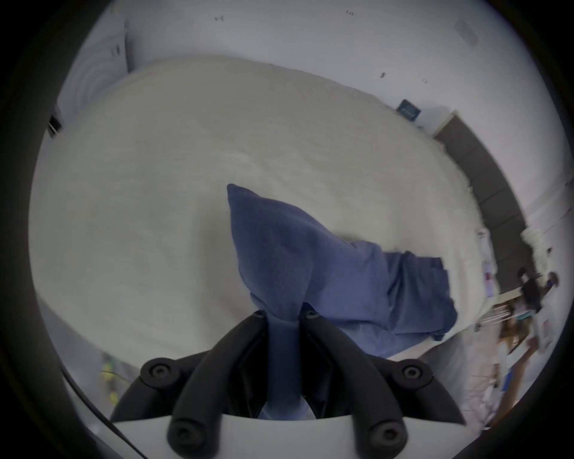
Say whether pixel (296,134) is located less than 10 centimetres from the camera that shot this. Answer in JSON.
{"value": false}
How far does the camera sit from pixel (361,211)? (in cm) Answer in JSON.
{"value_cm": 28.3}
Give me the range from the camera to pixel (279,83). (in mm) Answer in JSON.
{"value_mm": 432}
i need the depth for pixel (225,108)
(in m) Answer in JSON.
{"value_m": 0.302}
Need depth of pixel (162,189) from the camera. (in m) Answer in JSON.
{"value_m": 0.201}
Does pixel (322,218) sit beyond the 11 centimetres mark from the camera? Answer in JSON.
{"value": true}
